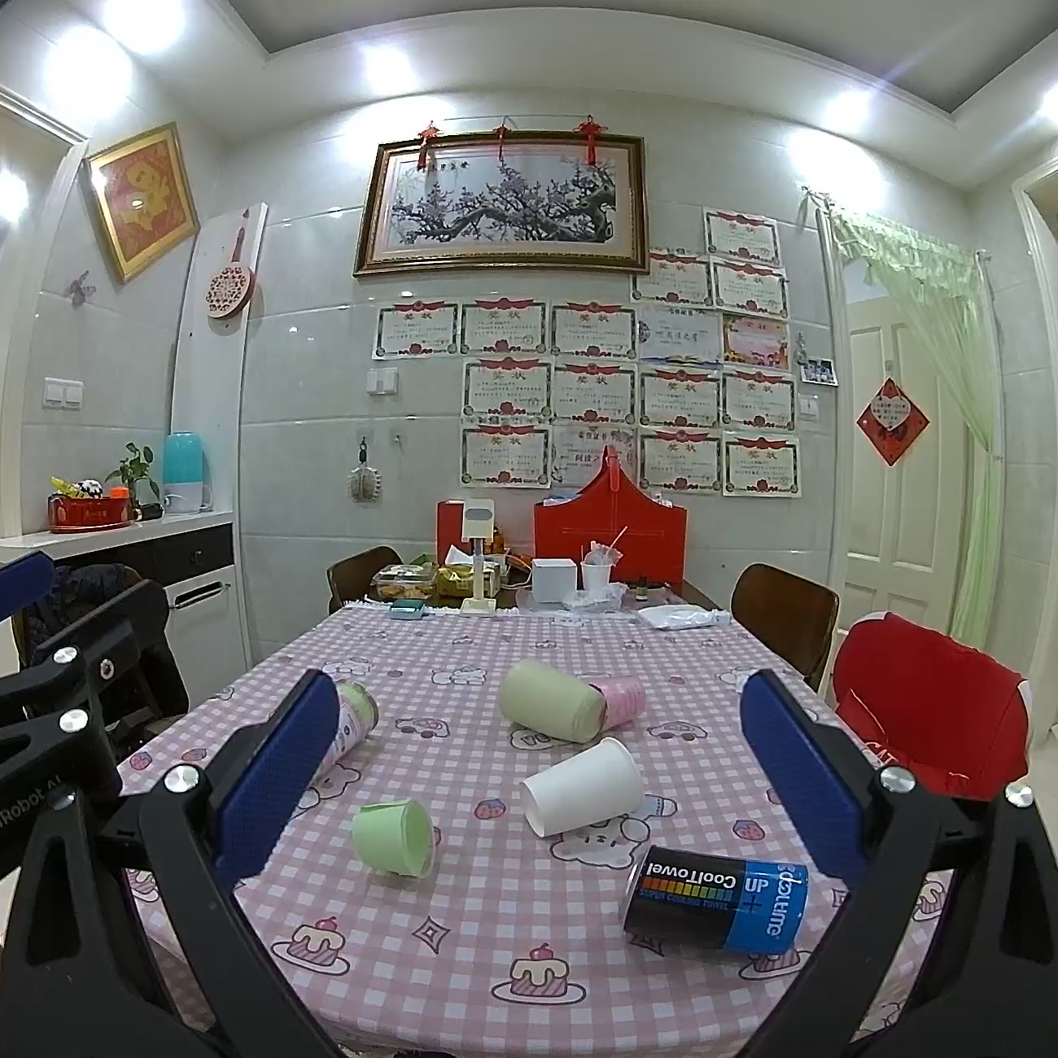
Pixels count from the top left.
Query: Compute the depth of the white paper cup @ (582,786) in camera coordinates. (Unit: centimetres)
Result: 36.4
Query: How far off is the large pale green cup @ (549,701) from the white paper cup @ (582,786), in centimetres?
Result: 15.9
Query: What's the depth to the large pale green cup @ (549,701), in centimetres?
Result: 52.0
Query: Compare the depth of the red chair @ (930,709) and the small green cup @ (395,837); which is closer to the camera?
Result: small green cup
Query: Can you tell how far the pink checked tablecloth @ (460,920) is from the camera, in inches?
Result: 10.5
